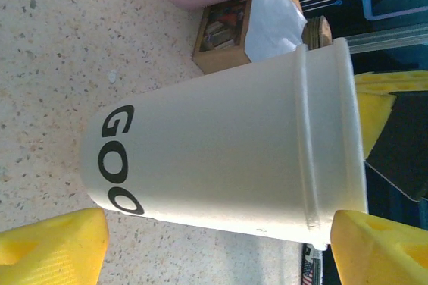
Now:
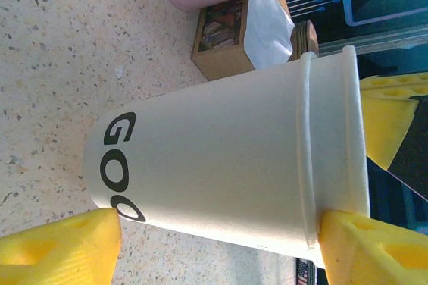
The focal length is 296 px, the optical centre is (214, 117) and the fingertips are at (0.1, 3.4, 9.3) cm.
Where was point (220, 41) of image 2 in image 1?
[222, 41]
